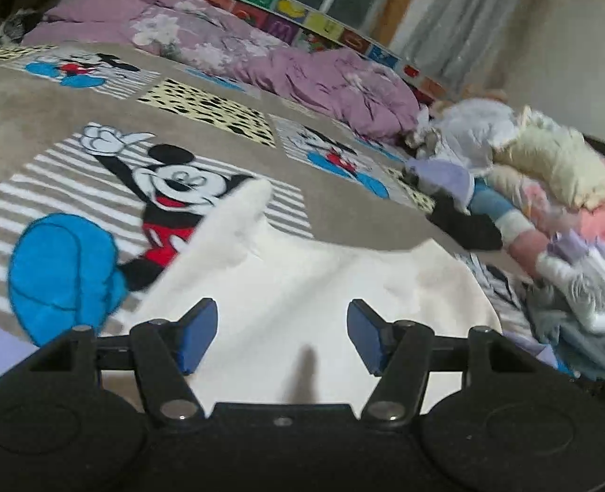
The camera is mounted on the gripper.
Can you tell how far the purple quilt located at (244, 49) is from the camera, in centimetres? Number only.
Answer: 114.8
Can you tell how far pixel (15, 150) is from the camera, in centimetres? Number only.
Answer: 24.5
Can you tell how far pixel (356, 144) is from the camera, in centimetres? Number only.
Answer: 103.1
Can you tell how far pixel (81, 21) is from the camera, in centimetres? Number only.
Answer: 93.1
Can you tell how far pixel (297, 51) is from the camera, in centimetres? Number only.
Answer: 136.9
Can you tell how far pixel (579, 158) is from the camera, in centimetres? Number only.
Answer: 66.1
